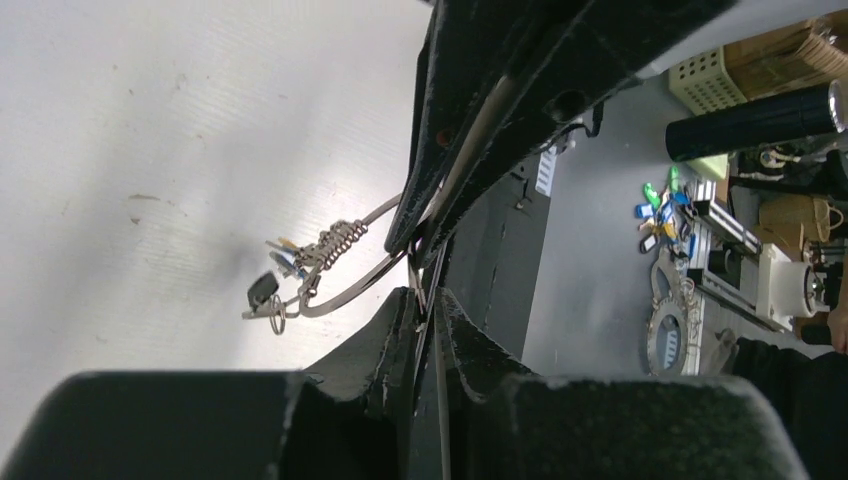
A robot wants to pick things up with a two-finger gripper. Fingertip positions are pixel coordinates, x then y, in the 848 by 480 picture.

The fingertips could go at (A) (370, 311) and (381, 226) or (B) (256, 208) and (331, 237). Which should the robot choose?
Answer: A

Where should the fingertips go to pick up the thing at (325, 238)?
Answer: [[339, 267], [399, 273]]

